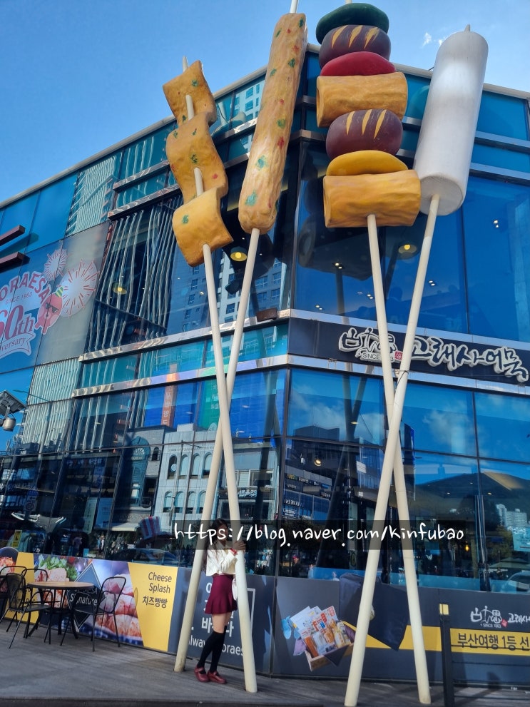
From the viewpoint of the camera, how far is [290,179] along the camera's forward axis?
9672 millimetres

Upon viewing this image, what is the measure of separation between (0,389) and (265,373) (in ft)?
28.8

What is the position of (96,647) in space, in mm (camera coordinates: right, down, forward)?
(-2592, 4525, 8047)

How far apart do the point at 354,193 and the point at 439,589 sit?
5.89m

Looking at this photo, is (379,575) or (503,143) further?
(503,143)

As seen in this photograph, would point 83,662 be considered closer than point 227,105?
Yes

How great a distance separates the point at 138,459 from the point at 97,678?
4.26 metres

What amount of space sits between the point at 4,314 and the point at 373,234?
1148cm

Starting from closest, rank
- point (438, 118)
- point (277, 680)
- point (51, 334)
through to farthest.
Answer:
1. point (277, 680)
2. point (438, 118)
3. point (51, 334)

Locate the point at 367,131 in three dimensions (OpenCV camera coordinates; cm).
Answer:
(160, -345, 813)

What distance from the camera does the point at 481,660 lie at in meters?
7.27

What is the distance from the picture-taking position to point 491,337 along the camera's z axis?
30.3 feet

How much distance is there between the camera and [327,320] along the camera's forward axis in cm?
876

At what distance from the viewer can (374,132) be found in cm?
812

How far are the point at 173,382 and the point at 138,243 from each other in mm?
3814

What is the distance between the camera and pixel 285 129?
8.55 meters

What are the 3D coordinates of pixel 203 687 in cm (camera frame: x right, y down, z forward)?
(-71, 386, 604)

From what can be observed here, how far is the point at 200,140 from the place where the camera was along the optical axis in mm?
9352

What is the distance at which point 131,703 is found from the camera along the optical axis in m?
5.01

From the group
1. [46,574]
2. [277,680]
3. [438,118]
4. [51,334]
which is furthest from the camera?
[51,334]

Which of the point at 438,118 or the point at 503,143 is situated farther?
the point at 503,143

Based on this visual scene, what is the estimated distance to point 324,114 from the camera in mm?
8719

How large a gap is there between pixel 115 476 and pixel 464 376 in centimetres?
668
